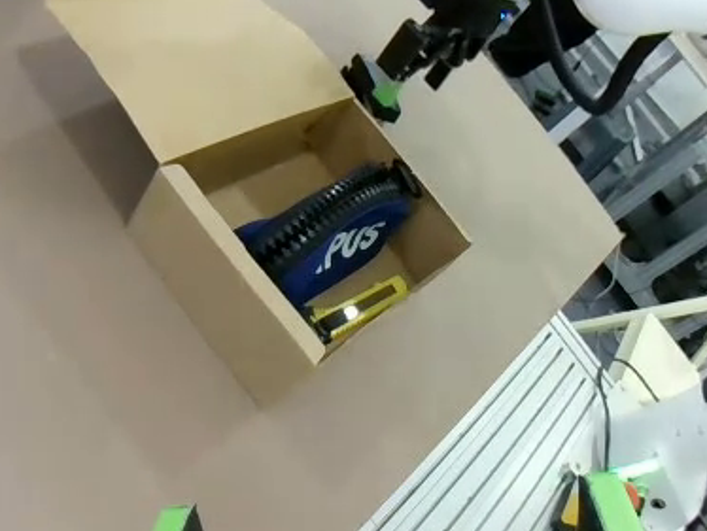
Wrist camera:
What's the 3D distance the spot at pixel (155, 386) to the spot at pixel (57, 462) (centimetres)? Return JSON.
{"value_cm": 9.6}
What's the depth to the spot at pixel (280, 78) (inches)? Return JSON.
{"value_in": 23.7}
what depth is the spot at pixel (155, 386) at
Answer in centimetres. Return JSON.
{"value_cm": 48.0}
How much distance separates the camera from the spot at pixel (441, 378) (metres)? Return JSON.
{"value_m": 0.643}
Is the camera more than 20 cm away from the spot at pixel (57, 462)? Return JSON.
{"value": true}
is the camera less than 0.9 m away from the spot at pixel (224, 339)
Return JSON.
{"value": true}
